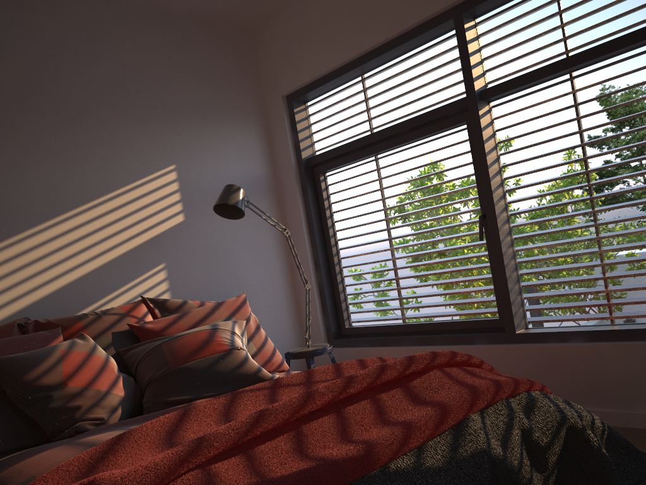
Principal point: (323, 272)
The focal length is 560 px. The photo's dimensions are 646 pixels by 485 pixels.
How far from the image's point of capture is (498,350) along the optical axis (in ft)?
10.5

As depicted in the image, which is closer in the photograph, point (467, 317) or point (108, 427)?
point (108, 427)

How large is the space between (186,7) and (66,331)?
7.65 ft

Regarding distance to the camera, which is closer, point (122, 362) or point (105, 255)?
point (122, 362)

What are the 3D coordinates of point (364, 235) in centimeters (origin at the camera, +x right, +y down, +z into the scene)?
(30, -27, 402)

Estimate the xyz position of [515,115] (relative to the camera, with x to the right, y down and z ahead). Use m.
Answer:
(1.08, -0.88, 3.12)

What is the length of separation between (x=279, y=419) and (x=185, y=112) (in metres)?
2.83

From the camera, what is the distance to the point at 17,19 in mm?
3146

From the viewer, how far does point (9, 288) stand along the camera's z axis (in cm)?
296

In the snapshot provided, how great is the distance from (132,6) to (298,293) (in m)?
2.28

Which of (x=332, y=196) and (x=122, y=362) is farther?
(x=332, y=196)

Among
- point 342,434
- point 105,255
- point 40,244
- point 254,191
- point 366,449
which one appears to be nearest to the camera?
point 366,449

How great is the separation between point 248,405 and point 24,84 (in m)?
2.42

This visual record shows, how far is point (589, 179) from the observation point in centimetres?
288

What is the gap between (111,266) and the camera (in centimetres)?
336

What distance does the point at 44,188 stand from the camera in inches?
124

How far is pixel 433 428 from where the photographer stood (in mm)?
1714

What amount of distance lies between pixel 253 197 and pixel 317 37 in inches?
47.3

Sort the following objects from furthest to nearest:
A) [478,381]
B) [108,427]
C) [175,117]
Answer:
1. [175,117]
2. [108,427]
3. [478,381]

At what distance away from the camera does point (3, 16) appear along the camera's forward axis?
122 inches

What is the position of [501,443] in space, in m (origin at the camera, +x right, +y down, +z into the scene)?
(0.59, 0.56, 1.83)

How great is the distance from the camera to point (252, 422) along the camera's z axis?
1522 mm

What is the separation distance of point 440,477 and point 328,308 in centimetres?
265
